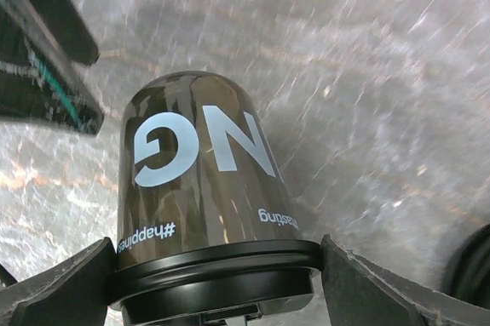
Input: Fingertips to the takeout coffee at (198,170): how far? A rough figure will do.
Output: 4 cm
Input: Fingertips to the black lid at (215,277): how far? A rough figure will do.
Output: 4 cm
